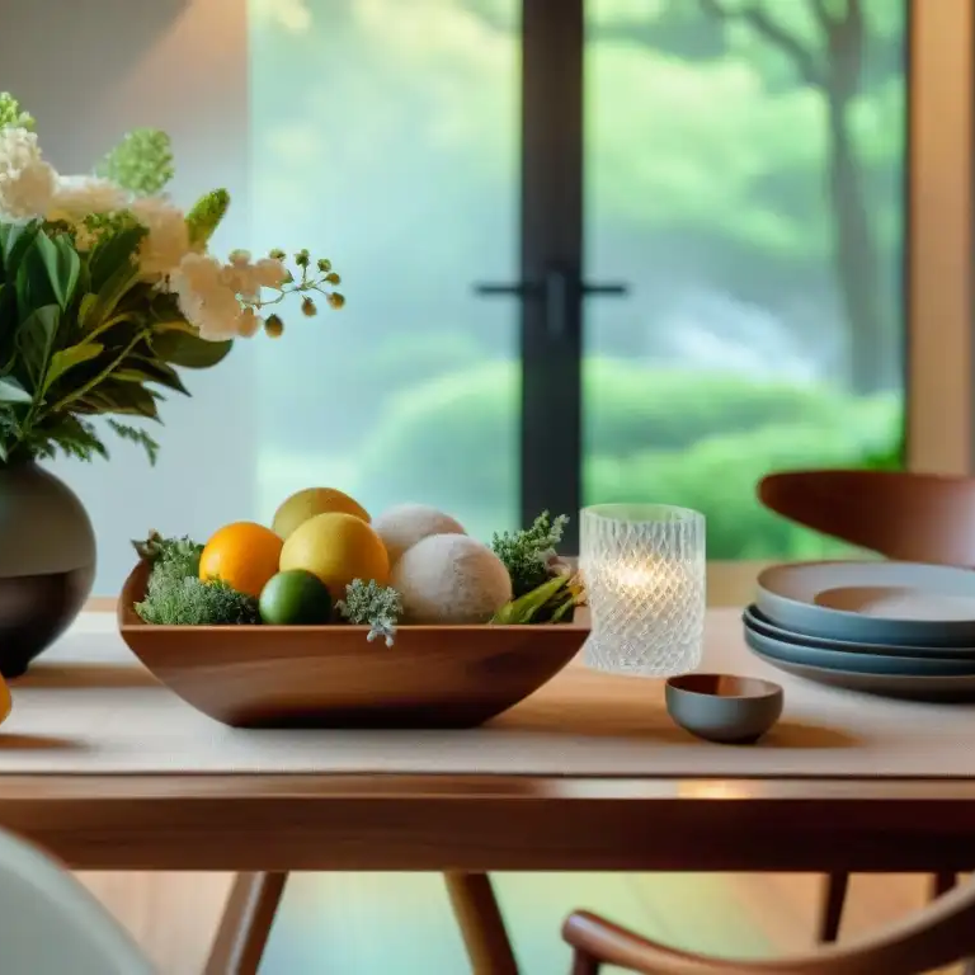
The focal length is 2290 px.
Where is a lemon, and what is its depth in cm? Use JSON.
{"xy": [335, 551], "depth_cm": 160.0}
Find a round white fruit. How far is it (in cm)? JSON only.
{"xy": [451, 582], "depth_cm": 158.6}
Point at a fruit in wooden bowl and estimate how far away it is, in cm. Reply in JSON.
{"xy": [337, 653], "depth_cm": 155.0}
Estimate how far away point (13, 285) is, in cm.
168.7
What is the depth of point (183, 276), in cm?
168.6
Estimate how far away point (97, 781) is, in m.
1.496
